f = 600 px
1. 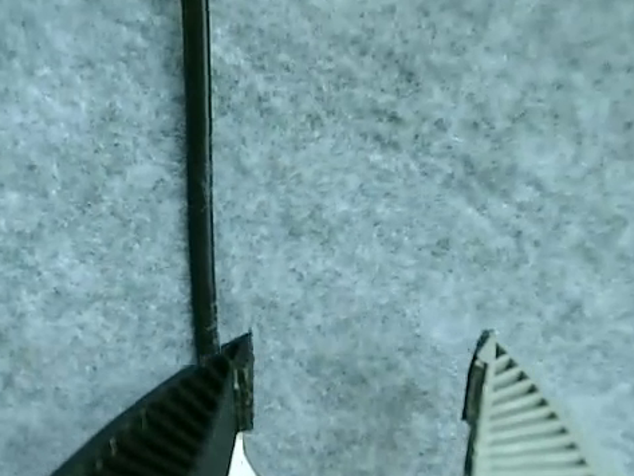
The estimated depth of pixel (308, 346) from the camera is 0.14 m.
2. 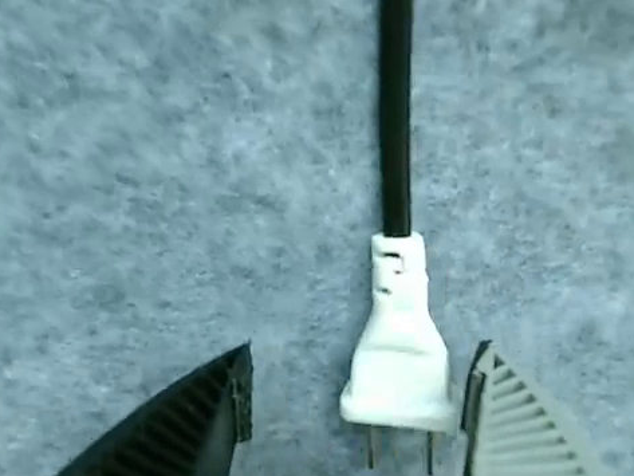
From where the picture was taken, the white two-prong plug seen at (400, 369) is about 0.13 m away.
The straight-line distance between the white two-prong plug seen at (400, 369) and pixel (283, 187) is 0.05 m.
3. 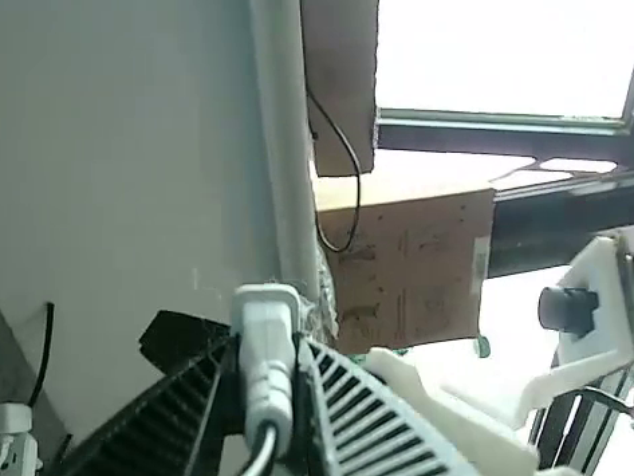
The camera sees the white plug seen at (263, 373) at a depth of 0.12 m.
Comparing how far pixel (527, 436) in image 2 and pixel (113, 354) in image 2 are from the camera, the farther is pixel (113, 354) in image 2.
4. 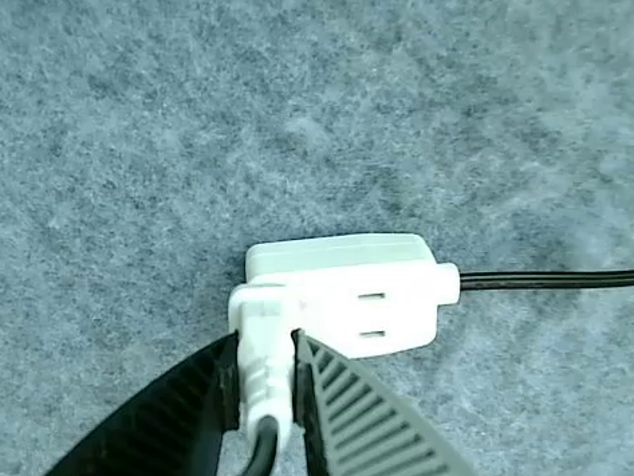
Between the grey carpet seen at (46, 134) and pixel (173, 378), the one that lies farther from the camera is the grey carpet seen at (46, 134).
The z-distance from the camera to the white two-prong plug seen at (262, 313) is 0.13 m.
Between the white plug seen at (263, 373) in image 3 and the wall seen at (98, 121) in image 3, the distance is 0.34 m.
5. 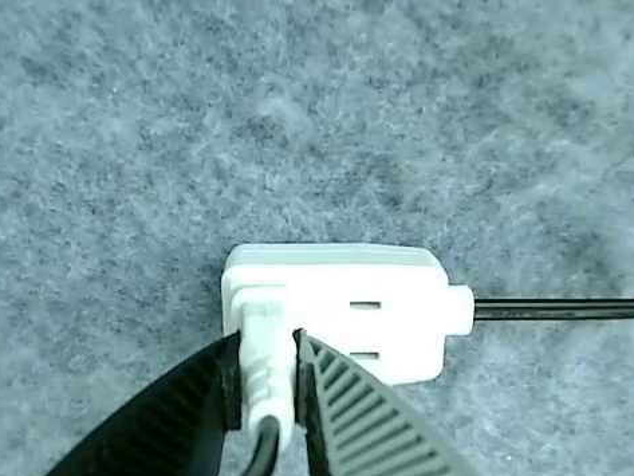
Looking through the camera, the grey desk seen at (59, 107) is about 0.13 m away.
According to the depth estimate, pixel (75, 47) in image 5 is 0.12 m from the camera.
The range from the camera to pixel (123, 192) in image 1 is 0.13 m.
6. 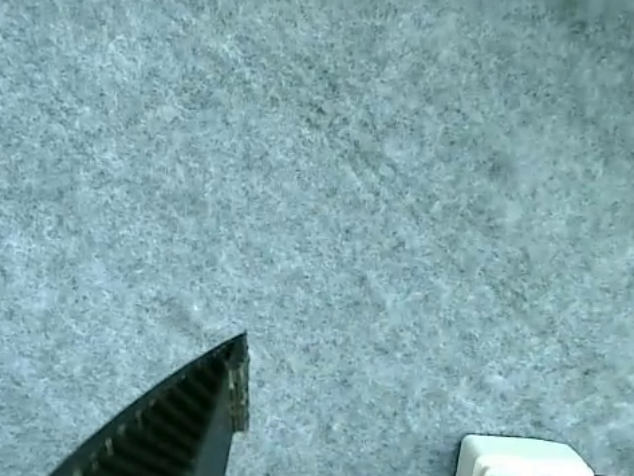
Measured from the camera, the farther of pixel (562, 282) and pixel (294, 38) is pixel (562, 282).
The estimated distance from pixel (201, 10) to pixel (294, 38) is 0.03 m.
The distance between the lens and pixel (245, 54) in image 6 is 0.22 m.
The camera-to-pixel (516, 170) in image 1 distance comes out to 0.14 m.
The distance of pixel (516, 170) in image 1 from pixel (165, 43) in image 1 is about 0.08 m.
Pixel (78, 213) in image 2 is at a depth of 0.11 m.
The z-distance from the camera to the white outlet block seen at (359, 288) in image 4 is 0.14 m.
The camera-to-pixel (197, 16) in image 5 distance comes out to 0.12 m.
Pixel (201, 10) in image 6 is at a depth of 0.21 m.
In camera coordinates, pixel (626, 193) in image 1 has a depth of 0.14 m.
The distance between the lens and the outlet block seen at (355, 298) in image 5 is 0.13 m.
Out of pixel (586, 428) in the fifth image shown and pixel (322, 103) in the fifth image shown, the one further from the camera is pixel (586, 428) in the fifth image shown.
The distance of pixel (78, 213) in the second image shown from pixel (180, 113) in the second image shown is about 0.03 m.
